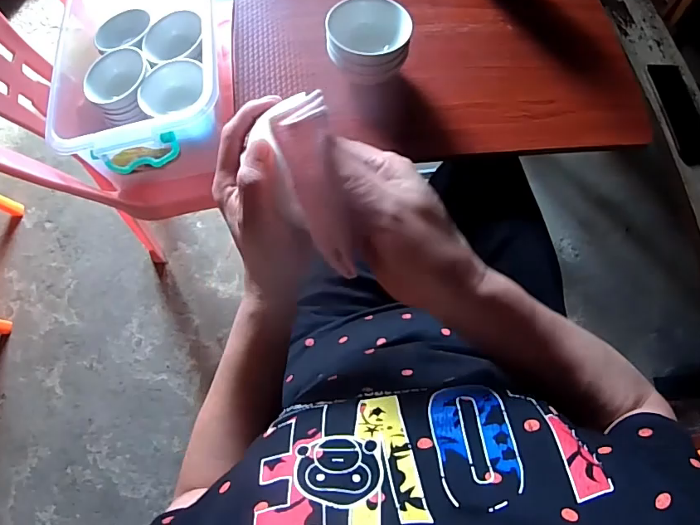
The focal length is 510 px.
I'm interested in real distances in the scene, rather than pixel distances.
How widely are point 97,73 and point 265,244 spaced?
1.654 ft

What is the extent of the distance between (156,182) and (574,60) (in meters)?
0.652

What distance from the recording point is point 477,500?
0.242 meters

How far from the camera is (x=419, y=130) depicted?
0.624 metres

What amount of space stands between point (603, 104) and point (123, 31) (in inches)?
28.59

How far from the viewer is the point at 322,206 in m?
0.297

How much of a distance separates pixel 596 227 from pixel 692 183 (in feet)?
1.839

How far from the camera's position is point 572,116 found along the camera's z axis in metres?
0.628

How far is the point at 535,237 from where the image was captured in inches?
25.19

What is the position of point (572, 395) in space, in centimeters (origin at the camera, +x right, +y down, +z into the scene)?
(16.0, 9.6, 33.4)

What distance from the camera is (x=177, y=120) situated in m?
0.556

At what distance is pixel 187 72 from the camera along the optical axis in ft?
2.069

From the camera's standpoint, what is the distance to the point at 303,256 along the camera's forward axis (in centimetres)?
36.2

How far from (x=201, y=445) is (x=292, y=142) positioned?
266mm

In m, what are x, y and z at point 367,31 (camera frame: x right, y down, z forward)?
(0.023, -0.270, 0.557)

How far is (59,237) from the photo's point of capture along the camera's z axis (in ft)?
3.736

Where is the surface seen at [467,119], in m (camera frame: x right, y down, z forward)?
(0.151, -0.181, 0.619)
